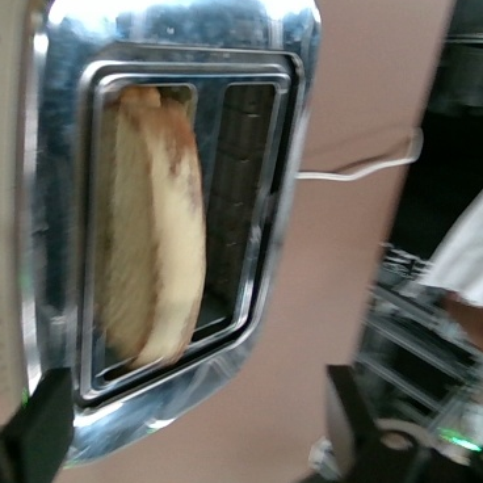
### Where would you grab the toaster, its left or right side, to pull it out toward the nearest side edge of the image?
Left

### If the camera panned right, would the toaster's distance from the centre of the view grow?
Yes

